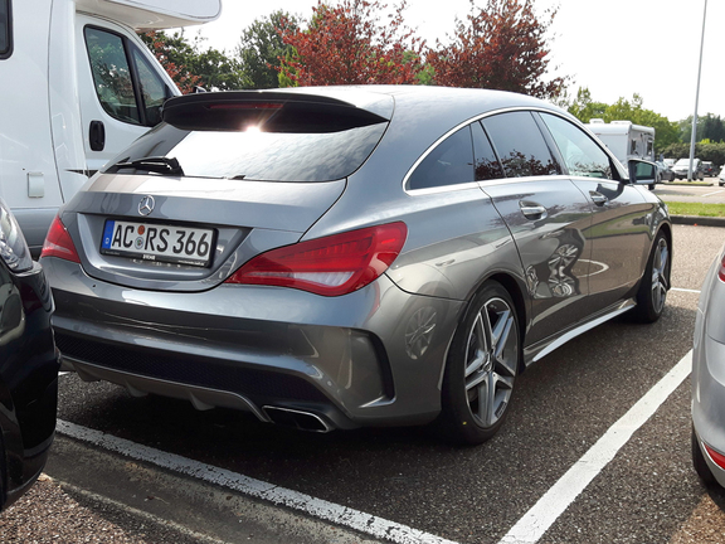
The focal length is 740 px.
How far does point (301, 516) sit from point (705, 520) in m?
1.46

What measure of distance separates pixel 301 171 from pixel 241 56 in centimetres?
7534

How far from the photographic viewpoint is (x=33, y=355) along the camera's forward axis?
2.11 metres

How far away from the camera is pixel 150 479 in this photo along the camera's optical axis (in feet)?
9.73

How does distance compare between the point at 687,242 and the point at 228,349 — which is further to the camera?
the point at 687,242

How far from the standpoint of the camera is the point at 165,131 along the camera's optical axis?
3.43m

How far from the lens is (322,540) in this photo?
8.31ft

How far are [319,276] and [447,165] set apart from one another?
0.97 metres

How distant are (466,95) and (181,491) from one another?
223 centimetres

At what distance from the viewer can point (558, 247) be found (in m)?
3.85

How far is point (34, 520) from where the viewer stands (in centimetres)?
263

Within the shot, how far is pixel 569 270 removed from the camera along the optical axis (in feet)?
13.1

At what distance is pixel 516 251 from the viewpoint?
3427 mm

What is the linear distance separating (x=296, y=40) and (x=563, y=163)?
1645 centimetres

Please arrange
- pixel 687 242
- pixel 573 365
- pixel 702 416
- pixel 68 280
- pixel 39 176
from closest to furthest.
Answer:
pixel 702 416 < pixel 68 280 < pixel 573 365 < pixel 39 176 < pixel 687 242

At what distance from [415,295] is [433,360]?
0.96 feet

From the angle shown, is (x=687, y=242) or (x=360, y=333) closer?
(x=360, y=333)

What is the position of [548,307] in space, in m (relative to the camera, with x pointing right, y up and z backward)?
(0.95, -0.18, -3.81)

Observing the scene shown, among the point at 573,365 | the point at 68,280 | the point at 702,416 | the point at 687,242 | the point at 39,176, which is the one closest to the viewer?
the point at 702,416

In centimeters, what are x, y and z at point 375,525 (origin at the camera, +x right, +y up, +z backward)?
(5, -90, -264)

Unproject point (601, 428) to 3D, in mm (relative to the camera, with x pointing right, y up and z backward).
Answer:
(1144, -751, -3580)

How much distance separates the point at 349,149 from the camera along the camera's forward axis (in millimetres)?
2924
